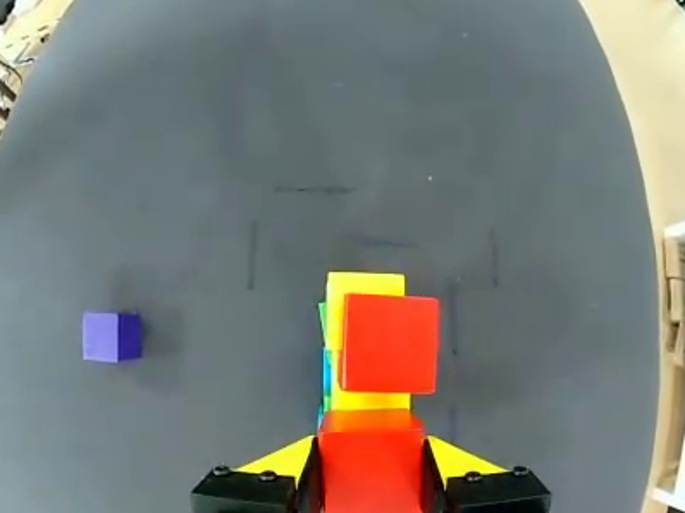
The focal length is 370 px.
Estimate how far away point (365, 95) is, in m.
0.242
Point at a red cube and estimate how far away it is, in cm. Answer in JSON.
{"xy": [391, 331], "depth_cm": 11.1}
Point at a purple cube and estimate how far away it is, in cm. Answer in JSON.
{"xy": [111, 334], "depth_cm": 17.4}
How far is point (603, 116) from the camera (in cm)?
27.8
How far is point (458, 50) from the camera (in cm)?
25.9
